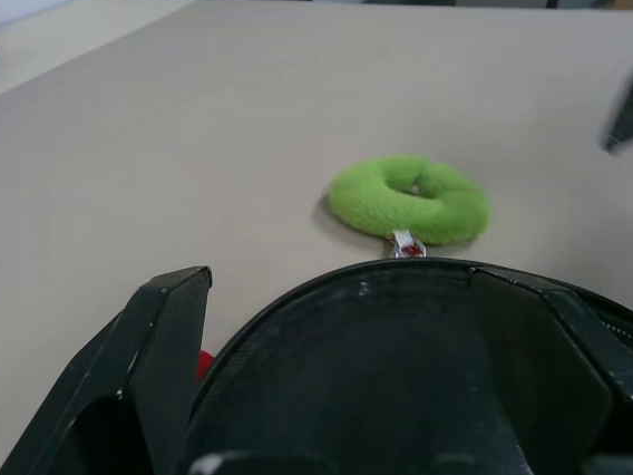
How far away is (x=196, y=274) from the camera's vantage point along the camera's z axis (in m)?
0.096

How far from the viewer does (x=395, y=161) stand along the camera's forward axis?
24.5cm

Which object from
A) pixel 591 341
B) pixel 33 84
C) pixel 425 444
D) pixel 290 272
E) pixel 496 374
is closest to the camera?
pixel 591 341

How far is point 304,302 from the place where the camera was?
165 mm

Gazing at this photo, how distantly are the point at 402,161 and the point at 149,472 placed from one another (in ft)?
0.688

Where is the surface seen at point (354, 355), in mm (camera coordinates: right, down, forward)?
(14, 42, 156)

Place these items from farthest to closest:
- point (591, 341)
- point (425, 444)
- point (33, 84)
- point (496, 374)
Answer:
point (33, 84), point (425, 444), point (496, 374), point (591, 341)

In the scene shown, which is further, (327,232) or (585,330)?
(327,232)

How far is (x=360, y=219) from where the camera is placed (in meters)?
0.222

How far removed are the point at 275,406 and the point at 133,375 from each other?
8.9 centimetres

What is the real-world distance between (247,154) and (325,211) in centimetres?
7.8

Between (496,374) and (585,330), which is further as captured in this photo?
(496,374)

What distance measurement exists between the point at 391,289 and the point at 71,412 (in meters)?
0.128

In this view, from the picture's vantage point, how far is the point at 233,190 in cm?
25.8

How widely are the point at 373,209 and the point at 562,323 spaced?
0.151 m

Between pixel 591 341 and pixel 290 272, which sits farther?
pixel 290 272

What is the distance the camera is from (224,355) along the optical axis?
14.9 centimetres

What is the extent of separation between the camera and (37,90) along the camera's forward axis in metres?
0.410

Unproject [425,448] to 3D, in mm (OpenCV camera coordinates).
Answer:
(32, 63, 131)

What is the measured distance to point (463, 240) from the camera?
217 millimetres

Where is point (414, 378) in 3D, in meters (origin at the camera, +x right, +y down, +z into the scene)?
(0.033, 0.048, 0.150)

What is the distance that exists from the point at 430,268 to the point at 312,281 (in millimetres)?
46

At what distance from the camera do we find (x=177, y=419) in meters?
0.071
